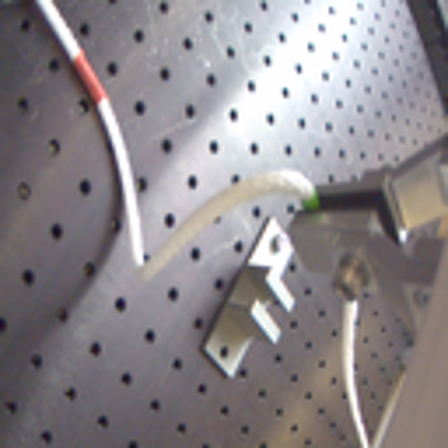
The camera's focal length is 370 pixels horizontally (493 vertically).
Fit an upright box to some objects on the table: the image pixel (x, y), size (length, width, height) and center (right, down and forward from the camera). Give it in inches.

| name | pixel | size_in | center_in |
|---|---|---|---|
| silver metal bracket | [243, 320] | [3.5, 1.3, 1.2] | [1.0, 1.6, 10.0] |

